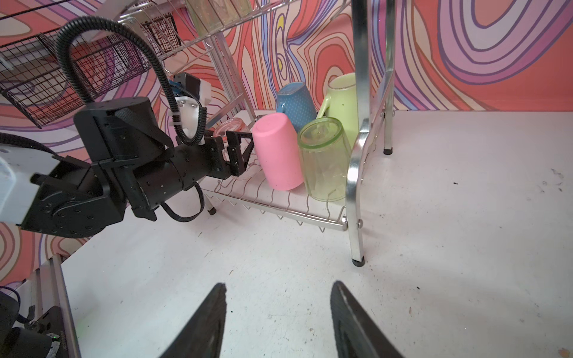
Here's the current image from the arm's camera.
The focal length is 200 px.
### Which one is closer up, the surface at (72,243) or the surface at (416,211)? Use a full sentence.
Of the surface at (72,243) and the surface at (416,211), nearest the camera position is the surface at (416,211).

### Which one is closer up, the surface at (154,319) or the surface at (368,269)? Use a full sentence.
Of the surface at (154,319) and the surface at (368,269), nearest the camera position is the surface at (368,269).

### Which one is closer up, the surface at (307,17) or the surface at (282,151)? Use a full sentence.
Of the surface at (307,17) and the surface at (282,151), nearest the camera position is the surface at (282,151).

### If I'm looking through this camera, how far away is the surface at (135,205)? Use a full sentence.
The surface at (135,205) sits 23.6 cm from the camera.

